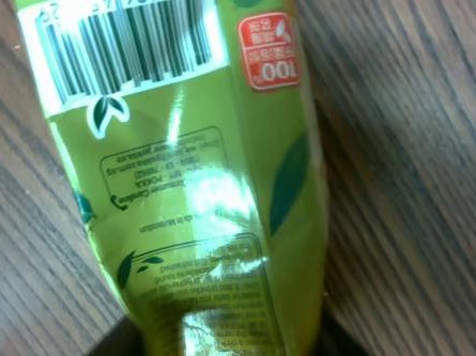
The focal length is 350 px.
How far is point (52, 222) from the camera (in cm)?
14.1
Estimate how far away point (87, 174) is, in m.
0.069
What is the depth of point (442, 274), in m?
0.108
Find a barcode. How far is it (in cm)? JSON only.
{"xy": [123, 47], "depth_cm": 6.5}
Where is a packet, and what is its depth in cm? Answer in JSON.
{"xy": [171, 79], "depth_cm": 6.6}
